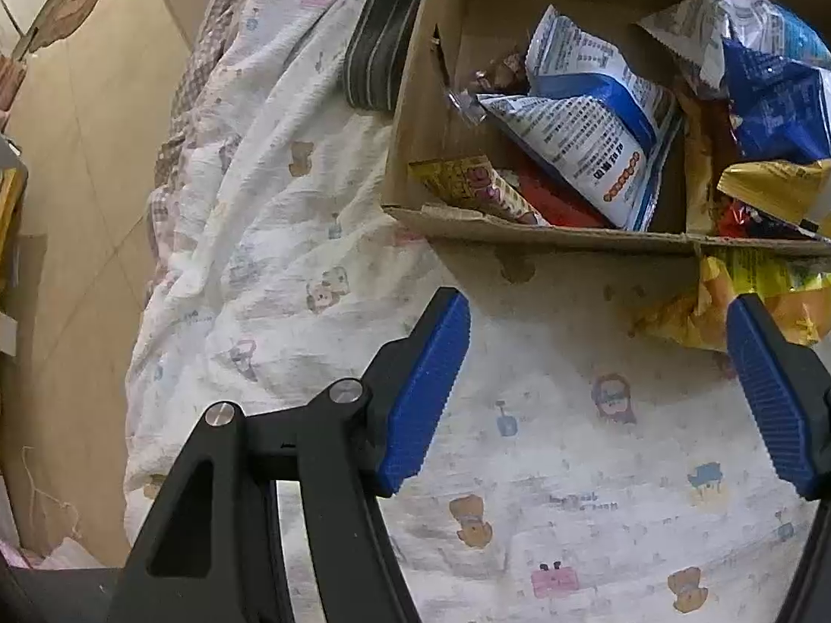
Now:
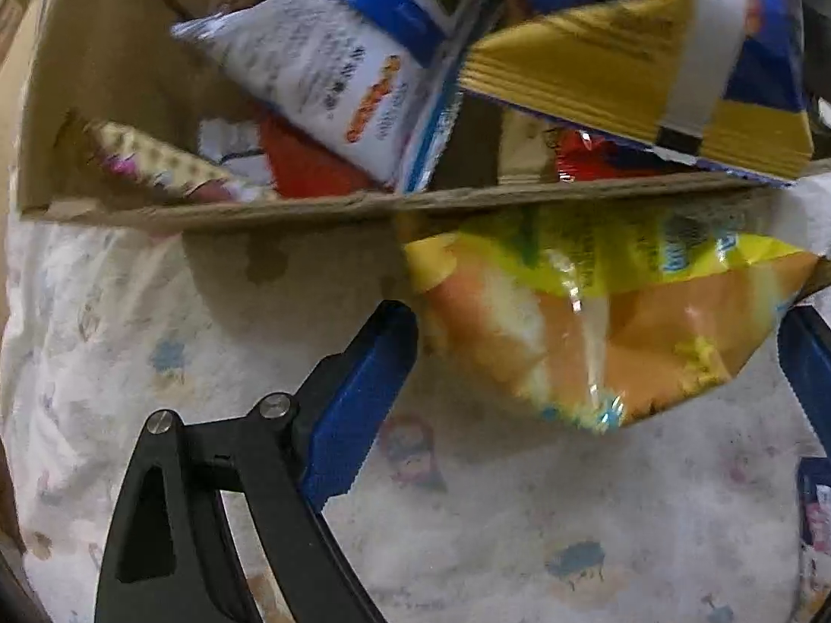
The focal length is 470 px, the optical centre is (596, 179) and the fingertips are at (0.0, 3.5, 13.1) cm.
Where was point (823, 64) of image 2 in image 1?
out of view
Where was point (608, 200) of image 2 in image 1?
[776, 252]
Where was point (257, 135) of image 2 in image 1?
[517, 182]
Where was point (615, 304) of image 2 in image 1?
[769, 301]
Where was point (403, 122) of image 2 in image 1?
[634, 193]
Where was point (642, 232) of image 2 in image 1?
[781, 268]
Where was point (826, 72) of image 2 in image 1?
out of view
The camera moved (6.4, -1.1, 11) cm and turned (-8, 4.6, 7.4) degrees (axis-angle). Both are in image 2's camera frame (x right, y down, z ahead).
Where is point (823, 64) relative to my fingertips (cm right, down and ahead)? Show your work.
In image 1: out of view, so can't triangulate
Estimated depth ~ 12.6 cm
Right of the camera ~ 6.8 cm
Down from the camera ~ -3.5 cm
Offset = (right, down, depth) - fingertips = (6.8, -3.5, 12.6) - (0.0, 3.5, 13.1) = (6.8, -7.0, -0.5) cm
Between the fingers? no
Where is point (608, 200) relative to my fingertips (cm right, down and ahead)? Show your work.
In image 1: (776, 252)
Lens distortion: too large to triangulate
Estimated depth ~ 11.9 cm
Right of the camera = (x - centre x) * depth / focal length = (608 - 596) * 11.9 / 470 = 0.3 cm
Down from the camera = (y - centre y) * depth / focal length = (200 - 179) * 11.9 / 470 = 0.5 cm
Offset = (right, down, depth) - fingertips = (0.3, 0.5, 11.9) - (0.0, 3.5, 13.1) = (0.3, -3.0, -1.2) cm
Between the fingers? no
